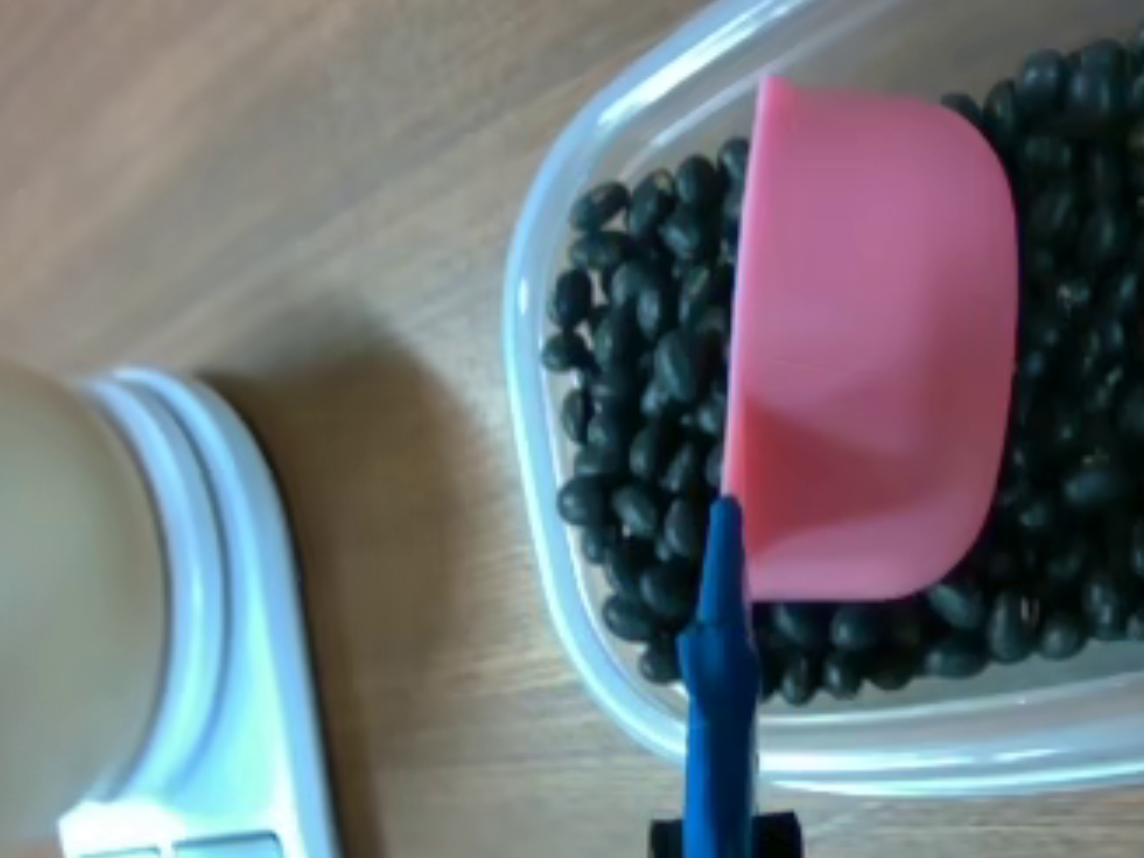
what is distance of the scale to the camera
about 361 mm
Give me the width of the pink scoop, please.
about 36 mm
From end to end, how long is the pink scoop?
about 64 mm
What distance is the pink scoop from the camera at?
about 139 mm
